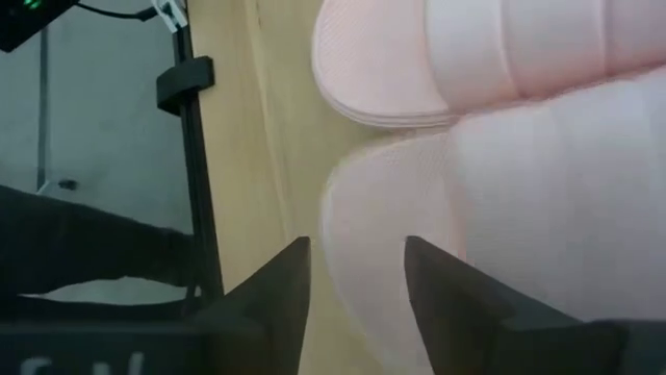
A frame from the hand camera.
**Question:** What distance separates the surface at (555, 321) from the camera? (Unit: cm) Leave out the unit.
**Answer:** 5.8

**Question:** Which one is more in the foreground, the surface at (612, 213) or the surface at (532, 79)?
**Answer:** surface at (612, 213)

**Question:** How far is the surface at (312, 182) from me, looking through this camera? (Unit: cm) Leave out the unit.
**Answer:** 22.3

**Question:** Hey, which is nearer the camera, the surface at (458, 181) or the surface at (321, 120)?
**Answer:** surface at (458, 181)

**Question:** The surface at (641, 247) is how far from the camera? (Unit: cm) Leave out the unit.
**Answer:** 7.4

